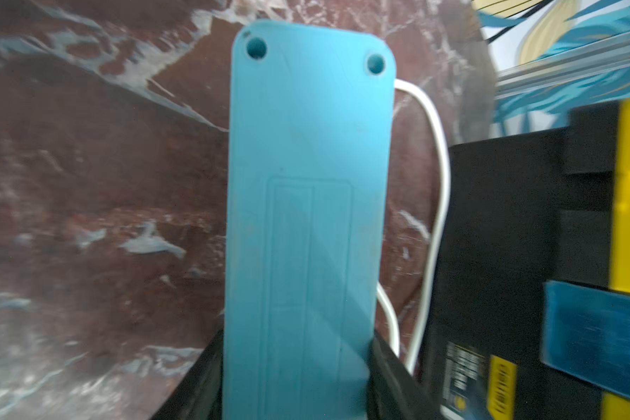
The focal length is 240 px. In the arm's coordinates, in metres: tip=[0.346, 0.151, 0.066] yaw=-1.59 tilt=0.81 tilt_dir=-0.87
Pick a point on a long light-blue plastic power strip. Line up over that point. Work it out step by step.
Long light-blue plastic power strip: at (309, 134)
Going straight down, the gripper lands at: (297, 340)
Error right in the image ≈ -0.014 m (as if seen from straight overhead; perspective puts the point's pixel right of the landing spot)
Error up in the image ≈ 0.069 m
Image right, in the arm's axes = (cos(yaw), sin(yaw)) = (cos(-1.59), sin(-1.59)) = (-0.019, -1.000)
Image up, in the arm's axes = (-sin(yaw), cos(yaw)) = (1.000, -0.019)
Move = error right × image right + error up × image up = -0.014 × (-0.019, -1.000) + 0.069 × (1.000, -0.019) = (0.069, 0.013) m
Goal = tip + move = (0.346, 0.151) + (0.069, 0.013) = (0.415, 0.164) m
Length of the move = √(0.069² + 0.013²) = 0.070 m
Lined up before the move (within 0.02 m)? 0.070 ≥ 0.02, so no
